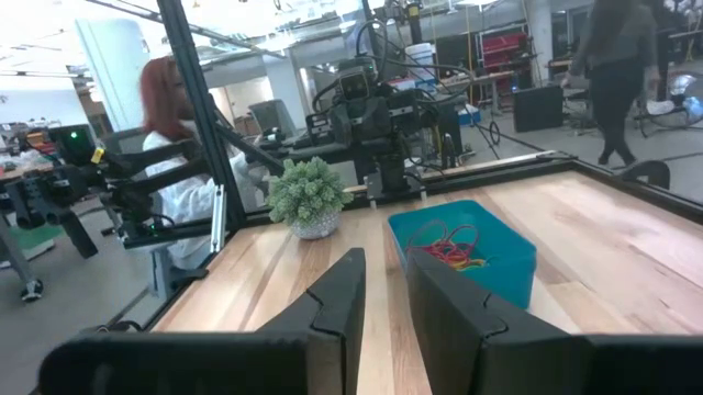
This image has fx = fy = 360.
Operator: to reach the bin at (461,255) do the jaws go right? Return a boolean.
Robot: true
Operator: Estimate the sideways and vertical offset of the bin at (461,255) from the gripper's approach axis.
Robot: In the gripper's own frame, pointing the fingers straight at the bin at (461,255) calls for a shift of 0.134 m to the right and 0.182 m down.
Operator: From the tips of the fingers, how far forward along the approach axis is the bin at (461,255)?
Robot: Along the gripper's pointing direction, the bin at (461,255) lies ahead of the fingertips by 0.328 m.
